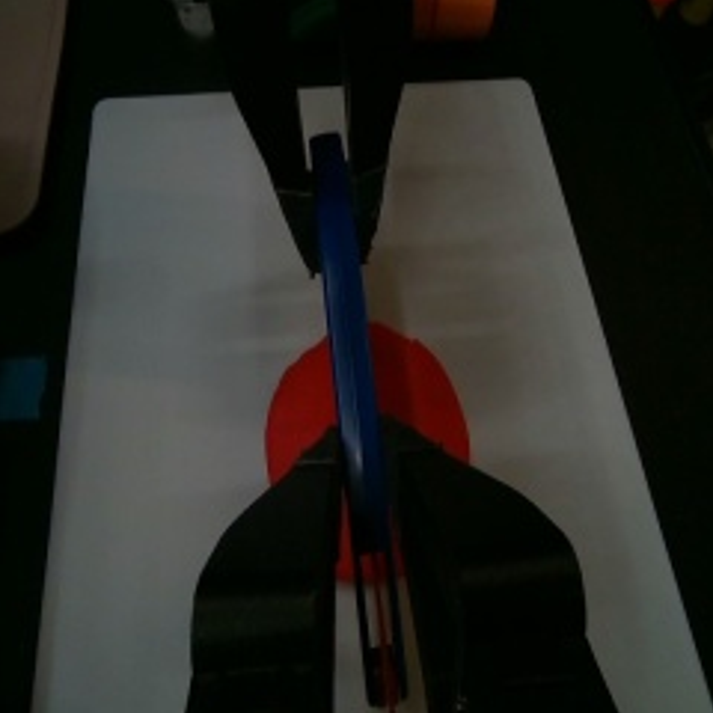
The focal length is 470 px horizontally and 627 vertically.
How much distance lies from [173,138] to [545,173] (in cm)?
22.9

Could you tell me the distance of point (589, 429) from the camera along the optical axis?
24.4 centimetres

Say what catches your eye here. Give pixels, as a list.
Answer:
- cutter [340,310]
- dough [411,414]

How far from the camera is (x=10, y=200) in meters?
0.257

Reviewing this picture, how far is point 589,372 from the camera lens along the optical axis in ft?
0.832

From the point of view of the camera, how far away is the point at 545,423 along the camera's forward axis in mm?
243

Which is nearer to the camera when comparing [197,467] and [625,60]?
[197,467]

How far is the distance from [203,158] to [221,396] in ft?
0.377

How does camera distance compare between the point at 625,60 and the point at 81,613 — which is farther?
the point at 625,60

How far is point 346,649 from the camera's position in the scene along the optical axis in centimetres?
19.0

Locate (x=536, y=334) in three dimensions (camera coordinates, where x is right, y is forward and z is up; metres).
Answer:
(0.099, 0.258, 0.009)

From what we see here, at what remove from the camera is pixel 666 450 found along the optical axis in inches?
9.60

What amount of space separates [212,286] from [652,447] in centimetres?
24.2

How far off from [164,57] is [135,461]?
200 mm

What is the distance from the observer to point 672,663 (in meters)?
0.211

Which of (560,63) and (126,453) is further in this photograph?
(560,63)

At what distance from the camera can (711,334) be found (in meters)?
0.268

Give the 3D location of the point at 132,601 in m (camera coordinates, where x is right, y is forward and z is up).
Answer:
(-0.097, 0.197, -0.079)
